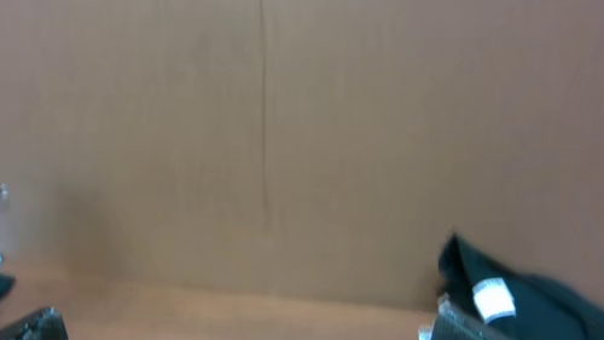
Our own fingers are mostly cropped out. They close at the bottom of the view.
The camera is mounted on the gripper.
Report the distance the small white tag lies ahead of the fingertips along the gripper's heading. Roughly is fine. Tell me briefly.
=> Close to 232 mm.
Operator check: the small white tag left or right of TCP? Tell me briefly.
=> Going by the photo, right.
